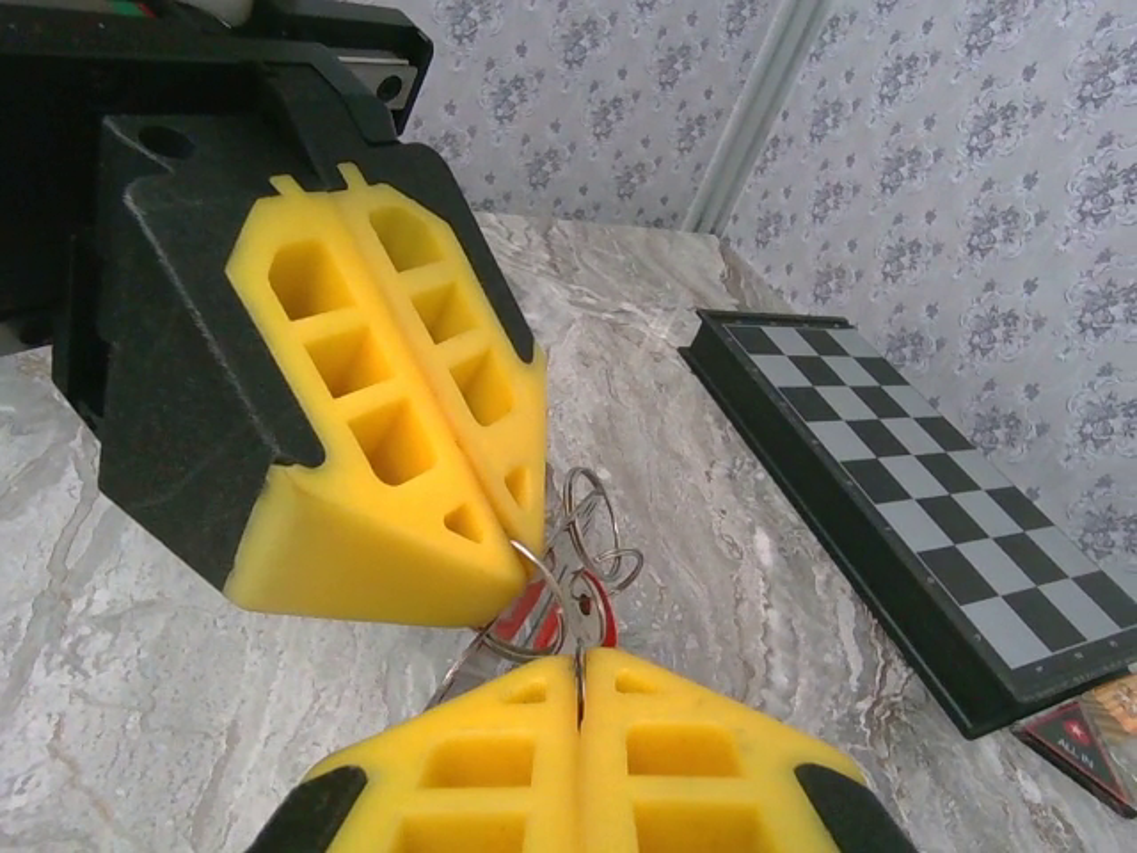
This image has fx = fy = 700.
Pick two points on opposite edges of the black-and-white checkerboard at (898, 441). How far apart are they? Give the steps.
Actual size ≈ 34.1 cm
Edge pixels: (784, 318), (1102, 660)
Size in pixels = √((1102 - 784)² + (660 - 318)²) = 467 px
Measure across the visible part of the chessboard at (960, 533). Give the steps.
Actual size ≈ 36.0 cm
Edge pixels: (799, 316), (1078, 692)
Size in pixels = √((1078 - 799)² + (692 - 316)²) = 468 px
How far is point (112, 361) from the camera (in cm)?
9.1
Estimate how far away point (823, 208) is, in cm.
74.7
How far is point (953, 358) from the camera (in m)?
0.633
